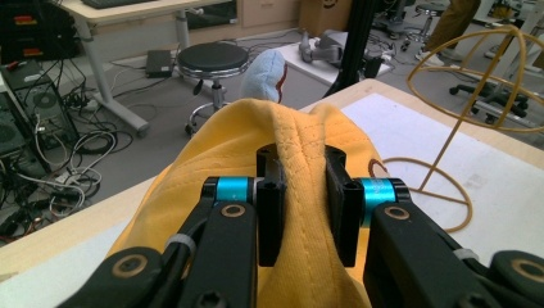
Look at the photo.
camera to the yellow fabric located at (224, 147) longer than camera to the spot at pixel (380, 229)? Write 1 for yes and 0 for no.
1
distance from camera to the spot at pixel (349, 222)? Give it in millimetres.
80 millimetres.
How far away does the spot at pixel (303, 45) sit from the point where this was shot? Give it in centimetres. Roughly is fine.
244 centimetres.
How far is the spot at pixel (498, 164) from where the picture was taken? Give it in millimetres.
525 millimetres.
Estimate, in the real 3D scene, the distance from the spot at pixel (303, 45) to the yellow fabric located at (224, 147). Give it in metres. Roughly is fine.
2.49 metres.
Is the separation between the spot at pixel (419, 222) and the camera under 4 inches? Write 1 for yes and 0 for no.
1
